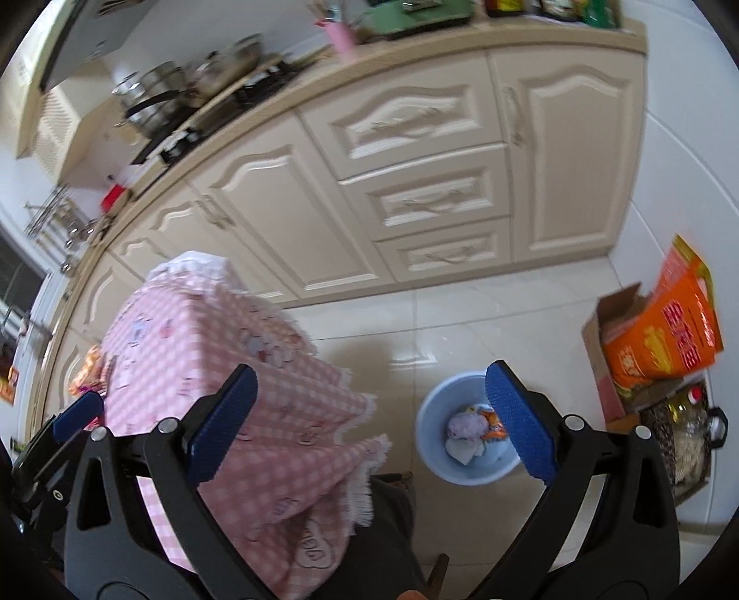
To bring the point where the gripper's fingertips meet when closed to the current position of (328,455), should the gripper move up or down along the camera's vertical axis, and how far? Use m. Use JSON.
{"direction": "down", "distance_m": 0.174}

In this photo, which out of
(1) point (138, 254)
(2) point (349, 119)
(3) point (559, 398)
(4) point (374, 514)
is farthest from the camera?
(1) point (138, 254)

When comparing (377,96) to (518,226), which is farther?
(518,226)

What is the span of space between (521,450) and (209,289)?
502 mm

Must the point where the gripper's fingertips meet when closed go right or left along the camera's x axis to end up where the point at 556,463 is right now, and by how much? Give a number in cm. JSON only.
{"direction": "right", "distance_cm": 5.1}

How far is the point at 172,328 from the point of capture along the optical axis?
289mm

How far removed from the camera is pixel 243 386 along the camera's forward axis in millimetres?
98

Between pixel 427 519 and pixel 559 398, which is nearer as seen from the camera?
pixel 427 519

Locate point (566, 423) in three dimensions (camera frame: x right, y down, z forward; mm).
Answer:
(61, 43, 66)

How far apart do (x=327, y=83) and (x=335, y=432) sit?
0.641 meters

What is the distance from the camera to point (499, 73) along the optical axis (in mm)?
396

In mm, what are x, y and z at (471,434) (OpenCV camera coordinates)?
(263, 391, 644)

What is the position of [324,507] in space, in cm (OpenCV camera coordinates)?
(-6.2, 28.7, 28.2)

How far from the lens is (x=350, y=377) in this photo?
1.862 ft

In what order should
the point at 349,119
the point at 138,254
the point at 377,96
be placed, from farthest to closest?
the point at 138,254
the point at 349,119
the point at 377,96

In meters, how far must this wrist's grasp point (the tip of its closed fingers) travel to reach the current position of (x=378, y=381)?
0.843

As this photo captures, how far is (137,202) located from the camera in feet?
2.328

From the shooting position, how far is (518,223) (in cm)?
72.1

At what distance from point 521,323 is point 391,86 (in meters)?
0.780

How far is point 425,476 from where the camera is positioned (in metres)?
0.687

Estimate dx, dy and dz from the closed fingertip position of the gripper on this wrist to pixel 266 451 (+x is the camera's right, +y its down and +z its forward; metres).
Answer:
(-0.106, 0.130, 0.107)

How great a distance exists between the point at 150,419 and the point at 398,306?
0.904m

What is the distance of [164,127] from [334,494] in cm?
110.1

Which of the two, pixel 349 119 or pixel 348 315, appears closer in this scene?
pixel 349 119

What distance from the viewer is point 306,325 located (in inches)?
46.10

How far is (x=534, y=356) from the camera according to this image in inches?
30.03

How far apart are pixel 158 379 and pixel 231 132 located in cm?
55.4
